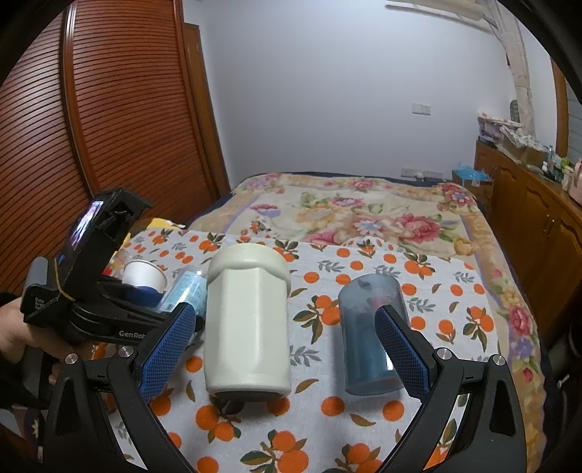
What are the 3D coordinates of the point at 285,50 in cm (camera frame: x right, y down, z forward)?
(0.3, -166.9, 143.9)

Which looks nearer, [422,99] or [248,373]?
[248,373]

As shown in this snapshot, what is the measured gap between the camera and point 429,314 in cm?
21.4

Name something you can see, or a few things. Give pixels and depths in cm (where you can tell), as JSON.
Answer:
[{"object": "dark blue cup", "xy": [371, 335]}, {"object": "large cream cup", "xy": [247, 320], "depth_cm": 16.2}]

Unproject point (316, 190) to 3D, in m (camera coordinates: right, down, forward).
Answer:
(0.169, -0.269, 1.168)

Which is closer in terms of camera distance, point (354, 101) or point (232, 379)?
point (232, 379)

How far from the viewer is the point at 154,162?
872 millimetres

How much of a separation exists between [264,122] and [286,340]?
7.043 feet

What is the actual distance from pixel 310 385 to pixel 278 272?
0.12 metres

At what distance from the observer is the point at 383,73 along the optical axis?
133.8 cm

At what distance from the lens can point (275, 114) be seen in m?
1.85

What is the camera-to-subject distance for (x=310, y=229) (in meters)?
0.87

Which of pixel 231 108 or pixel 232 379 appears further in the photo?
pixel 231 108

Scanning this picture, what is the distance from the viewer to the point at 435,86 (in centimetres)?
123.1

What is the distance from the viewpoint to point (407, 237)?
30.04 inches

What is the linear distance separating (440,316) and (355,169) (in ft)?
6.42

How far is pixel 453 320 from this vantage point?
198 mm

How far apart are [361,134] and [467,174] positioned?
0.98 m
